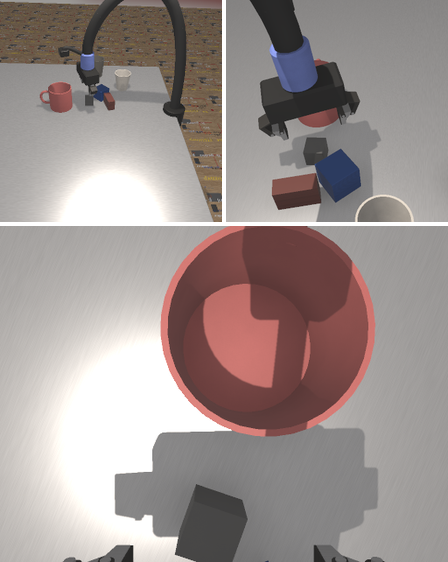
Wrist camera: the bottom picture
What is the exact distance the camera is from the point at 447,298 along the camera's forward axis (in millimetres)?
240

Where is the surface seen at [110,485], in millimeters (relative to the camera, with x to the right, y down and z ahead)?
(-77, 62, 235)

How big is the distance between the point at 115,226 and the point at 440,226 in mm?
222

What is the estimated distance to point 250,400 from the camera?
0.23m

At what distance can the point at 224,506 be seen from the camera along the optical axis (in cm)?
21.3

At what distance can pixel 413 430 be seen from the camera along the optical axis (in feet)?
0.80

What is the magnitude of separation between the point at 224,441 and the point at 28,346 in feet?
0.48

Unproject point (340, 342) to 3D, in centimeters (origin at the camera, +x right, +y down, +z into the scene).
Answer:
(6.1, -2.7, 18.0)

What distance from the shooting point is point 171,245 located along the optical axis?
23.1cm

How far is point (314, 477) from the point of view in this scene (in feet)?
0.79

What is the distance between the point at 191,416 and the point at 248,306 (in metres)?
0.08

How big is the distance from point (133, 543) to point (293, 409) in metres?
0.15

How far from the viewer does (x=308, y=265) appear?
0.17 meters

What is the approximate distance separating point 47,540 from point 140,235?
215 mm

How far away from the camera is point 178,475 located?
23.7 cm

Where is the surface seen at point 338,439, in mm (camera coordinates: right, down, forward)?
(80, 32, 240)

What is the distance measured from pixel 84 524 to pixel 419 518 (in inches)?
9.24

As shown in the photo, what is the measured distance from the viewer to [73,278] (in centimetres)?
22.9
